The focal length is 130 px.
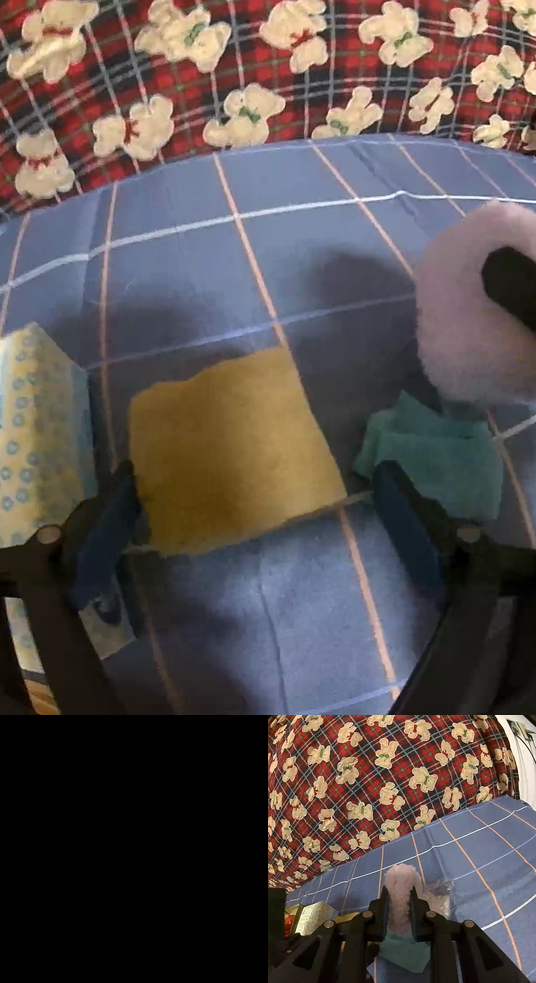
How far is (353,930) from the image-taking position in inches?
2.27

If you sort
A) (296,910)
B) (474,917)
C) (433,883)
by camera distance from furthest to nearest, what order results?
(296,910), (433,883), (474,917)

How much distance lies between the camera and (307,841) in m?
0.322

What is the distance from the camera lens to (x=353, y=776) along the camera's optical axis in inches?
10.13

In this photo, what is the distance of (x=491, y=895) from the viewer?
129mm

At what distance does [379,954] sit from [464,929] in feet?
0.422

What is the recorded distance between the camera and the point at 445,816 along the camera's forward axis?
33.0 centimetres

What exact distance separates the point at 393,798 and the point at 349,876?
23.5 centimetres

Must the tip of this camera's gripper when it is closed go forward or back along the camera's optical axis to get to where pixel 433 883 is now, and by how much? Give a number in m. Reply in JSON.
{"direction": "forward", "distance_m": 0.065}

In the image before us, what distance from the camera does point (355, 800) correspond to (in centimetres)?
29.5

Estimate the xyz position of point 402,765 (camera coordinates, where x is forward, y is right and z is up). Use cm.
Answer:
(25.9, 0.3, 20.1)

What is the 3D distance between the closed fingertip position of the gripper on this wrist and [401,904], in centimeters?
2.9

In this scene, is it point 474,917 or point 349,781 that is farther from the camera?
point 349,781

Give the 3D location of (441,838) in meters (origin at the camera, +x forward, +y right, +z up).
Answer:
(0.272, 0.088, 0.025)

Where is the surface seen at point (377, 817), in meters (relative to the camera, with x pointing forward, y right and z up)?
(0.333, -0.066, 0.085)

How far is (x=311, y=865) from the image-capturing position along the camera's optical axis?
38.0cm

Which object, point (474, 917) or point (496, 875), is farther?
point (496, 875)

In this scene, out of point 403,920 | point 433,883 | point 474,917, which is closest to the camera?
point 403,920

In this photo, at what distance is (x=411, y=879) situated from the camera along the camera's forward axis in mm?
107

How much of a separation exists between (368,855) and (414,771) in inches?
10.31

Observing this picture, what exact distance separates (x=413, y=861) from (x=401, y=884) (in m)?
0.153

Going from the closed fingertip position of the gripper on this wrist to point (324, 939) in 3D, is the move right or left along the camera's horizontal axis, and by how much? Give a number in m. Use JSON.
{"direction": "left", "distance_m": 0.039}

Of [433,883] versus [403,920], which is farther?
[433,883]

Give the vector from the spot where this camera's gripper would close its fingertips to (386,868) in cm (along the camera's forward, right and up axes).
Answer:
(15.1, -3.1, 0.1)

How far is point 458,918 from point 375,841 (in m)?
0.307

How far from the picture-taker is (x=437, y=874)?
0.203m

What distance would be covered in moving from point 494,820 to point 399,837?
26.0cm
